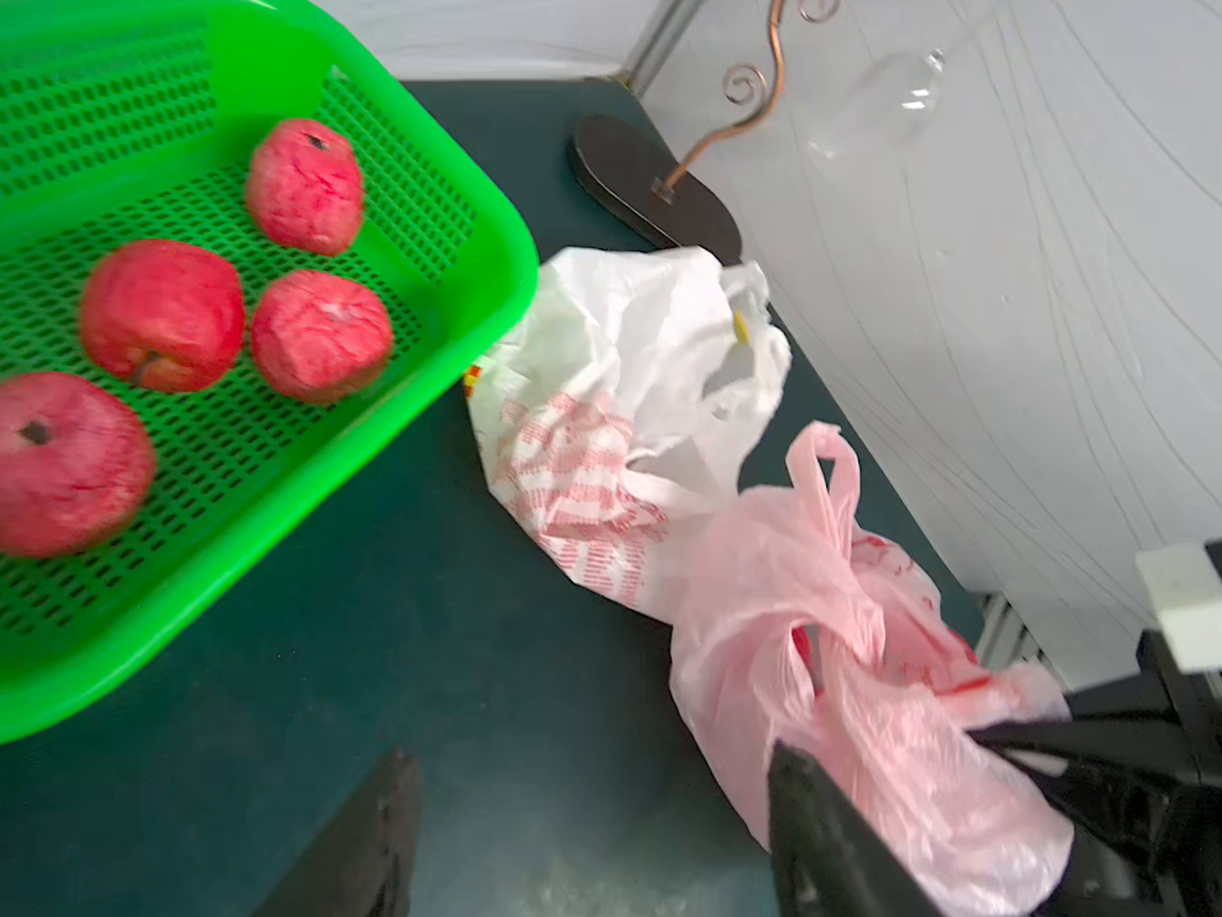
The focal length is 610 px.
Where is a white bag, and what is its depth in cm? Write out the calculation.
Position in the image: (622, 400)
Opposite edges: (545, 549), (695, 248)
Span in pixels = sqrt((695 - 545)^2 + (549 - 248)^2) = 336 px
Physical span ≈ 22.8 cm
Depth = focal length * physical span / span in pixels = 610 * 22.8 / 336 = 41.4 cm
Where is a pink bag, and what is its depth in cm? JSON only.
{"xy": [792, 571], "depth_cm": 33.0}
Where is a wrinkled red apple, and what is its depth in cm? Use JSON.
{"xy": [45, 449], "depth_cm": 24.8}
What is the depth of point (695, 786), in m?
0.412
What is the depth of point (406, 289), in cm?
44.7
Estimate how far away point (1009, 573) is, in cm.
69.6
